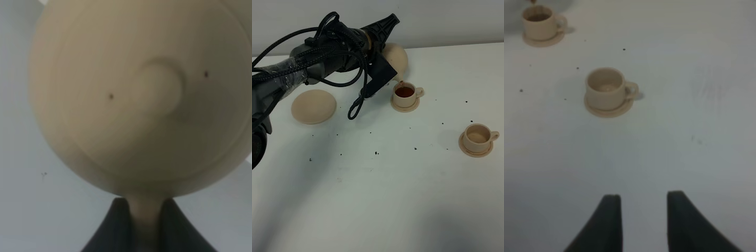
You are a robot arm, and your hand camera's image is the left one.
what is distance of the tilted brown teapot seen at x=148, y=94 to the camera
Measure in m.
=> 0.093 m
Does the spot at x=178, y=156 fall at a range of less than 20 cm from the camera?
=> yep
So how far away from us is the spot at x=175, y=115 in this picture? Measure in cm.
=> 9.6 cm
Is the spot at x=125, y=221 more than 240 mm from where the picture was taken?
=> nope
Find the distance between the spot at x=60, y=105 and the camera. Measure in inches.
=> 4.0 in
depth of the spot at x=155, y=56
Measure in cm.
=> 9.2 cm
